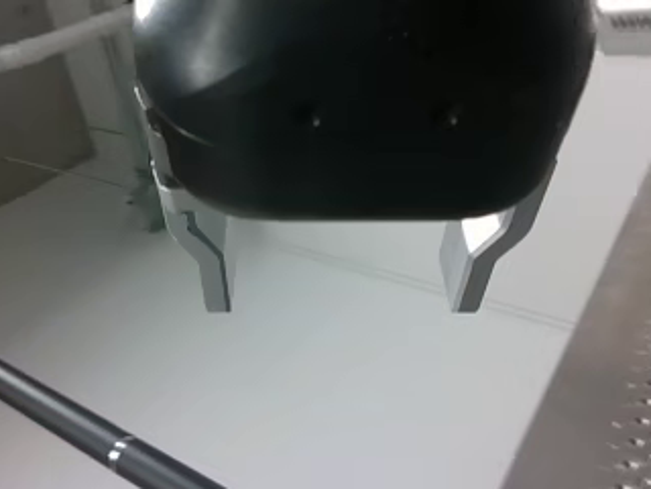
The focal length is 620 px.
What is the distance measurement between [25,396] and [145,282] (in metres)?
1.353

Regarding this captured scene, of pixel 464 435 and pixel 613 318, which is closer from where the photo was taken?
pixel 613 318

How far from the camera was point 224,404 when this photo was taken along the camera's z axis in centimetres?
141.6

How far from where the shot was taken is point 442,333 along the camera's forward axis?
5.176ft

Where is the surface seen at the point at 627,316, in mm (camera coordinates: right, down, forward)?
(243, 58, 513)

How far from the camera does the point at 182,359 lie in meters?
1.549

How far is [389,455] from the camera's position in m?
1.282

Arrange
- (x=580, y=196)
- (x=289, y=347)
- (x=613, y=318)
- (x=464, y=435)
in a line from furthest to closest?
(x=289, y=347) → (x=580, y=196) → (x=464, y=435) → (x=613, y=318)

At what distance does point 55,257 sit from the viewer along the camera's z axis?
1.992 meters

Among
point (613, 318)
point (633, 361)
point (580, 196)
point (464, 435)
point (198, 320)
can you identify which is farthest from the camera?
point (198, 320)

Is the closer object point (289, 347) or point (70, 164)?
point (289, 347)

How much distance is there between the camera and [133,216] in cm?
218.8

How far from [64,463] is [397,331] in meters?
0.844

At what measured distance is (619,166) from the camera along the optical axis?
1.390m

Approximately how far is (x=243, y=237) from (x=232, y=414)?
75.9cm

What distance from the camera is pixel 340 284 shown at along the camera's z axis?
1.774 meters

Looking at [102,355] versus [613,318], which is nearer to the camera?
[613,318]

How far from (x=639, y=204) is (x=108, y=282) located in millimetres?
1555

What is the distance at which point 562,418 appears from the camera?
0.431 m

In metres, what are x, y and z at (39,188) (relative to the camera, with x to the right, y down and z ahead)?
(-1.146, -0.225, 2.438)

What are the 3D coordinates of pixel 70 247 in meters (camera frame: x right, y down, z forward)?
(-0.856, 0.010, 2.036)

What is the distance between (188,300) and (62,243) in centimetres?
61.4

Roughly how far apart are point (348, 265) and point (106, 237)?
0.857 m
